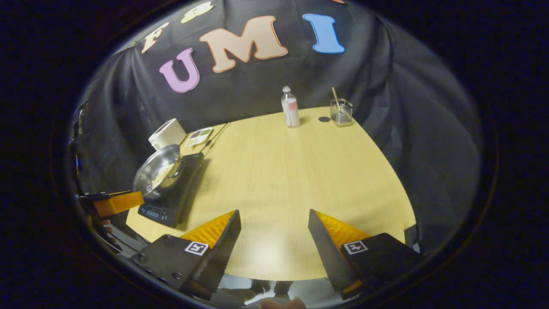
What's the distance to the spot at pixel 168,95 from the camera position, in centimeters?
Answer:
55.6 cm from the camera.
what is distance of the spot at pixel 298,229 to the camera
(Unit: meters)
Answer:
Around 0.275 m.
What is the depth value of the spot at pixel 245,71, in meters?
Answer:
0.525 m, roughly.
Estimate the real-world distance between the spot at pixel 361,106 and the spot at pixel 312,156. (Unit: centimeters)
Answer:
Around 54.3 cm.
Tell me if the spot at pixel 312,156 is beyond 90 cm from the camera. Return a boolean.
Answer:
false
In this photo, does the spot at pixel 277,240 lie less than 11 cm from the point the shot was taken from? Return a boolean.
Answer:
false
